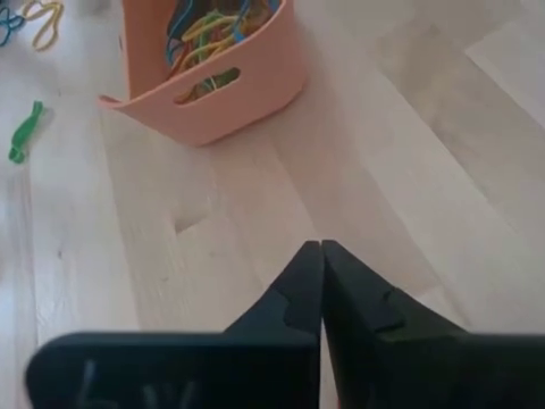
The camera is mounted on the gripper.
**I need to know: is the point at (206,284) nearer the camera than the point at (485,233) is? Answer yes or no.**
no

**I need to know: is the point at (215,235) nearer the camera than the point at (0,168) is? Answer yes or no.**
yes

**I need to know: is the point at (7,50) nearer the camera than the point at (484,69) is? Answer yes or no.**
no

